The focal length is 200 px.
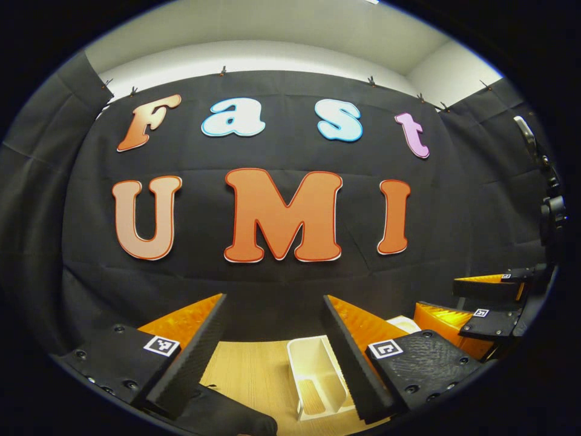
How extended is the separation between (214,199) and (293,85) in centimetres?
57.8

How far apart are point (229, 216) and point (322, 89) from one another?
647 millimetres

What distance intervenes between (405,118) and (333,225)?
647 mm

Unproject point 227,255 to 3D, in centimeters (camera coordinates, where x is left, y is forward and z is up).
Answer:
(17.7, 51.5, -12.1)

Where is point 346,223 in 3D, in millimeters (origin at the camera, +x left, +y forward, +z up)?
(-174, 583, -17)

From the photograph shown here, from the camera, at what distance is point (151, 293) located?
47.6 centimetres

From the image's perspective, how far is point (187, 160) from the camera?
514mm

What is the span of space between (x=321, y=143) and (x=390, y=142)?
29.0 centimetres

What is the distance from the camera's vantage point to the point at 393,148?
62.1cm

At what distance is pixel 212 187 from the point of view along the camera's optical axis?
52.2cm

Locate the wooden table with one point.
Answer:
(249,376)

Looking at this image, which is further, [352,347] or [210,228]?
[210,228]

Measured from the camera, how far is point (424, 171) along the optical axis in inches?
25.26

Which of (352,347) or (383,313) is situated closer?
(352,347)

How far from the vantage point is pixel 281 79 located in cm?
57.5

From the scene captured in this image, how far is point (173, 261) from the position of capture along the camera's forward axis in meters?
0.496

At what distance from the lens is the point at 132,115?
0.480 meters

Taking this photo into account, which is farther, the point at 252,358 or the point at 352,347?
the point at 252,358
